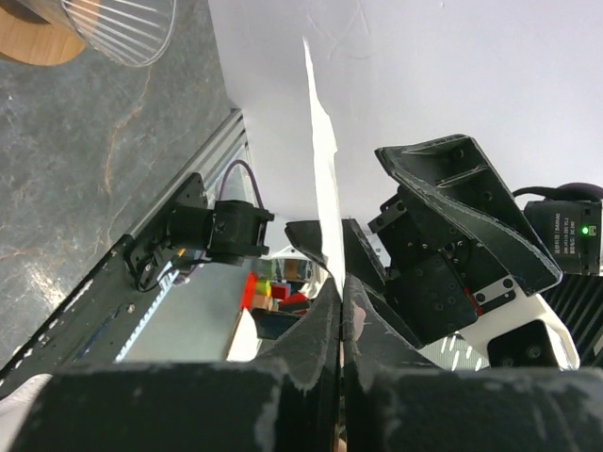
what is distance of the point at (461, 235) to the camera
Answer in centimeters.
25.3 cm from the camera.
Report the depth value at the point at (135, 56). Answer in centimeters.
The depth is 22.8 cm.
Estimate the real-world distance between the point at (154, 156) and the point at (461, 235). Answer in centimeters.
That's roughly 45.1 cm.
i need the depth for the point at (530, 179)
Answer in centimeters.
Somewhere near 74.6 cm.
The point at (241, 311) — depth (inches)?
Depth: 36.8 in.
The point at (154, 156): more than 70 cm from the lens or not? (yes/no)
No
